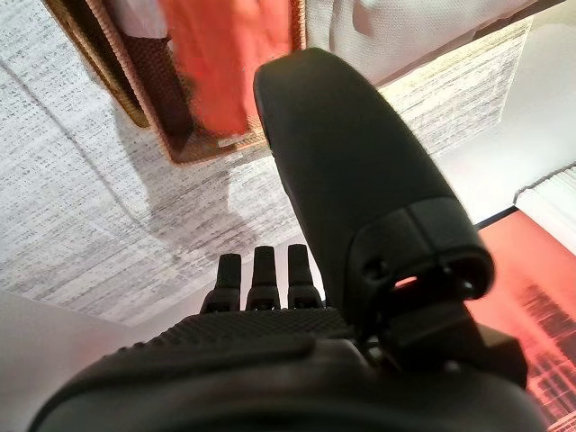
Next, the distance between the surface at <450, 41> and the surface at <318, 34>. I need it in millimetres. Leave out the unit. 209
What's the camera depth reading for the surface at <318, 34> in millimetres? Leave out the unit. 462
How far off is the surface at <450, 41> from whoever took this picture in millimetres? Leave out the unit. 431
